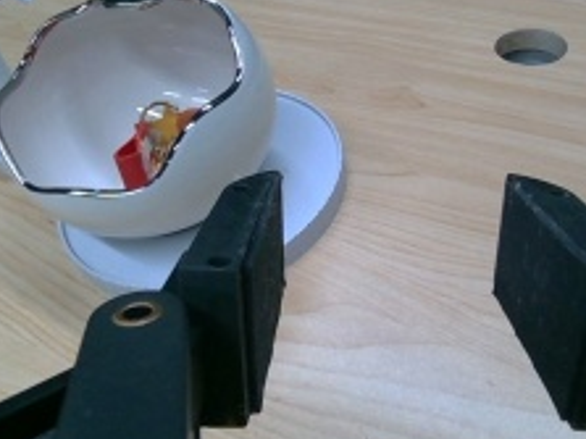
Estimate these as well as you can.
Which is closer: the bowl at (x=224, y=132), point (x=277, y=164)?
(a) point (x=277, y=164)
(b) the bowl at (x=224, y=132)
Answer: b
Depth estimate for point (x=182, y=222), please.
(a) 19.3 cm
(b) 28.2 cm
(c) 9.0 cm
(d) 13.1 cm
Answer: b
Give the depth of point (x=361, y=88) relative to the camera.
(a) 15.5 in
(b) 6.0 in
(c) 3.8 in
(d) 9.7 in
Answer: a
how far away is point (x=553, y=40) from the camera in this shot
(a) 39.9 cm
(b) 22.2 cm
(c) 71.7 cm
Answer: a
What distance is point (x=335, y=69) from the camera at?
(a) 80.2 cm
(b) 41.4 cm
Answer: b
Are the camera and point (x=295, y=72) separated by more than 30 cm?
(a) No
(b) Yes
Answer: b
